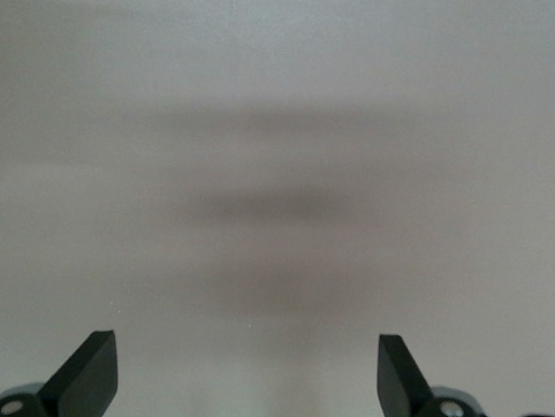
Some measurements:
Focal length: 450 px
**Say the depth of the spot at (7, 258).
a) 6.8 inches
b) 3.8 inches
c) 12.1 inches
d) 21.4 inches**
d

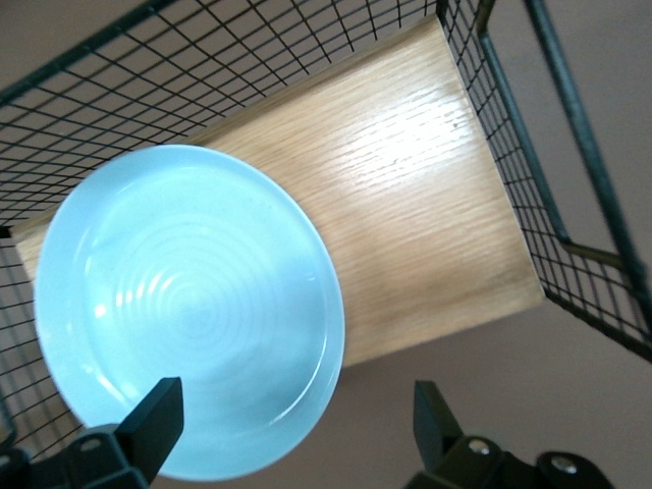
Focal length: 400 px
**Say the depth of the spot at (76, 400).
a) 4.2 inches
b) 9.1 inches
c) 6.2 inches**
b

